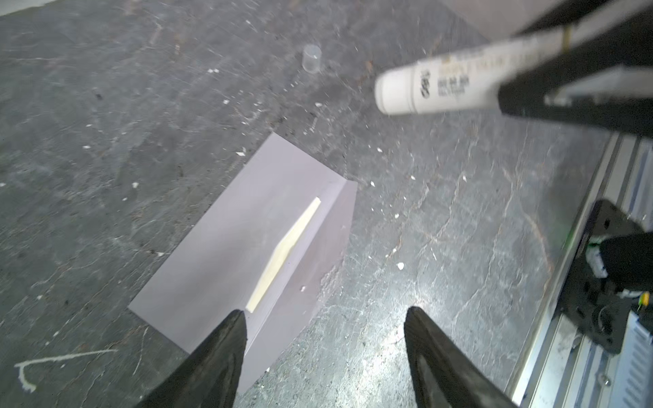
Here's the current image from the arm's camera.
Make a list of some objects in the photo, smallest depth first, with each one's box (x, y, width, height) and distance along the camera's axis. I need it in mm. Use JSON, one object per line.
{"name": "folded gray paper", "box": [129, 133, 228, 259], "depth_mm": 226}
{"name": "clear plastic cap", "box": [302, 44, 20, 29], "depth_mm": 327}

